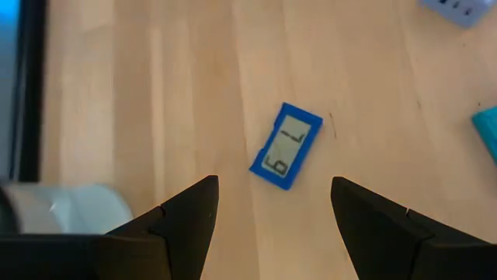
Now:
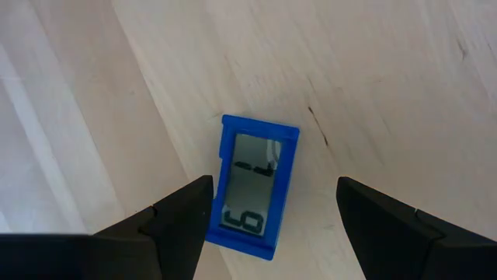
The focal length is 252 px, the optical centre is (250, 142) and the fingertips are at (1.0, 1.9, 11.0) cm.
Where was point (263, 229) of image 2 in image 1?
[286, 172]
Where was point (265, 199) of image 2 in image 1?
[293, 155]
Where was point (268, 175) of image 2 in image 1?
[298, 142]
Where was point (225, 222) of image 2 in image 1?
[264, 164]
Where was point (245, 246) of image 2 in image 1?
[273, 179]
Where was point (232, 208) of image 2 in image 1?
[271, 157]
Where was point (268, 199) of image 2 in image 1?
[294, 156]
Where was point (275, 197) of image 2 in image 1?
[298, 155]
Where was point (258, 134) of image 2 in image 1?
[299, 117]
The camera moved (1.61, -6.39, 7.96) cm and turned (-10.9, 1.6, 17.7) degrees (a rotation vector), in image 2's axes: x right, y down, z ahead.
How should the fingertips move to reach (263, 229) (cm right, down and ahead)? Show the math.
Same point in image 1: (286, 172)
Lens distortion: small
Without the rotation = (286, 172) rotated by (10.9, -1.6, -17.7) degrees = (279, 113)
Shift in y = 113 − 229 = -116 px
Pixels from centre = 113 − 142 = -29 px
Depth = (focal length × move down − pixels from centre × move ahead) ÷ shift = (252 × (-6.39) − (-29) × 7.96) ÷ (-116) = (-1610.28 − (-230.84)) ÷ (-116) = -1379.44 ÷ (-116) = 11.9 cm
Right of the camera = (x − centre x) × depth ÷ focal length = (263 − 250) × 11.9 ÷ 252 = 0.6 cm
Down from the camera = (y − centre y) × depth ÷ focal length = (229 − 142) × 11.9 ÷ 252 = 4.1 cm
From the fingertips = (right, down, depth) − fingertips = (0.6, 4.1, 11.9) − (1.0, 1.9, 11.0) = (-0.4, 2.2, 0.9) cm
Would closing now pinch that exact spot? no
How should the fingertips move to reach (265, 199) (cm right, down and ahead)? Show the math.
Same point in image 1: (293, 155)
Lens distortion: small
Without the rotation = (293, 155) rotated by (10.9, -1.6, -17.7) degrees = (281, 95)
Shift in y = 95 − 199 = -104 px
Pixels from centre = 95 − 142 = -47 px
Depth = (focal length × move down − pixels from centre × move ahead) ÷ shift = (252 × (-6.39) − (-47) × 7.96) ÷ (-104) = (-1610.28 − (-374.12)) ÷ (-104) = -1236.16 ÷ (-104) = 11.9 cm
Right of the camera = (x − centre x) × depth ÷ focal length = (265 − 250) × 11.9 ÷ 252 = 0.7 cm
Down from the camera = (y − centre y) × depth ÷ focal length = (199 − 142) × 11.9 ÷ 252 = 2.7 cm
From the fingertips = (right, down, depth) − fingertips = (0.7, 2.7, 11.9) − (1.0, 1.9, 11.0) = (-0.3, 0.8, 0.9) cm
Would closing now pinch that exact spot? maybe
